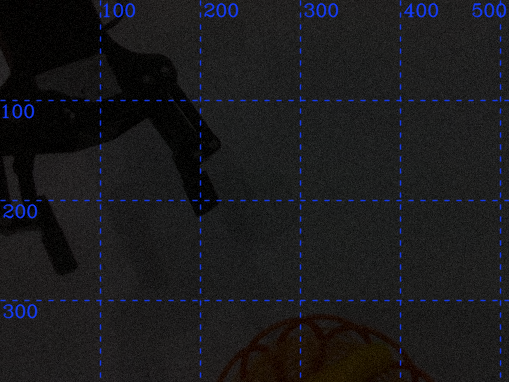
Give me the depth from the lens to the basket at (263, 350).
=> ~0.248 m
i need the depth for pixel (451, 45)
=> ~0.425 m
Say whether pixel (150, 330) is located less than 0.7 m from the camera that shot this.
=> yes
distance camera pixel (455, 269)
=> ~0.312 m
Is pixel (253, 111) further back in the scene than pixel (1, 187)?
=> yes
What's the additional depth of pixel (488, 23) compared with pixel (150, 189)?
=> ~0.102 m
